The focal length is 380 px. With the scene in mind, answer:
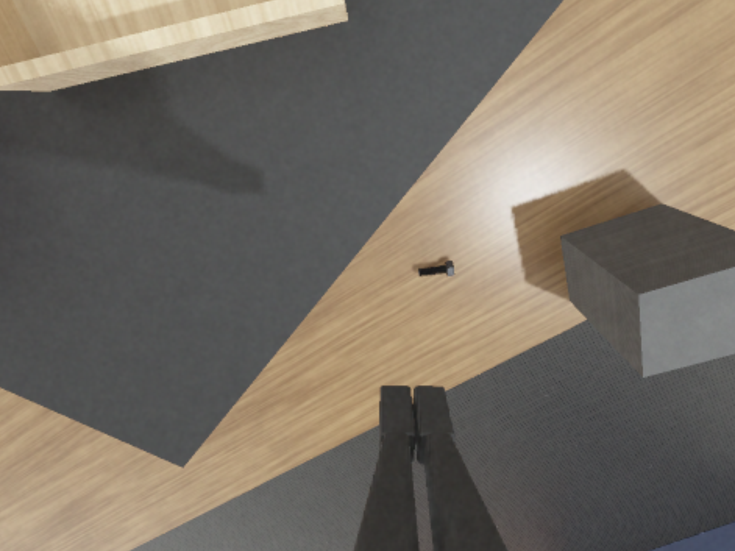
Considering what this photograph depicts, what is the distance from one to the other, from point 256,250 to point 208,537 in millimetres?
1586

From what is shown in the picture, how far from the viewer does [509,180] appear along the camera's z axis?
0.216 meters

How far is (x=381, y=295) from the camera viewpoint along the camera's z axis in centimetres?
24.9

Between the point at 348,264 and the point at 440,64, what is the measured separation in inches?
4.76

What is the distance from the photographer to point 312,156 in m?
0.211

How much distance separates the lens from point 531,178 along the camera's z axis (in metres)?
0.216

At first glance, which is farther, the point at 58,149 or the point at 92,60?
the point at 58,149

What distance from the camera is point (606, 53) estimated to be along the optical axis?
189 millimetres

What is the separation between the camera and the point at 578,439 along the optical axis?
3.801 ft

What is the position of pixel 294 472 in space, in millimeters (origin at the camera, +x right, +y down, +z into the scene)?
(-238, 639, 1228)

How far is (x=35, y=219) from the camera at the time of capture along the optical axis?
228 millimetres

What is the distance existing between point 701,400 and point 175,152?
1.463 meters

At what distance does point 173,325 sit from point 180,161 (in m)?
0.111

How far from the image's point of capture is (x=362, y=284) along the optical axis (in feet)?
0.807

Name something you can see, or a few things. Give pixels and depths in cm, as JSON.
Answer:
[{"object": "block", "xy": [671, 287], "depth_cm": 16.0}, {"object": "bolt", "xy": [437, 270], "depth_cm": 23.4}]

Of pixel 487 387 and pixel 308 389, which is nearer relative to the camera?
pixel 308 389

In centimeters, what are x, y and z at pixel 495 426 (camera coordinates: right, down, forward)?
(38.9, 46.0, 113.7)

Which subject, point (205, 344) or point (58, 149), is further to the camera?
point (205, 344)
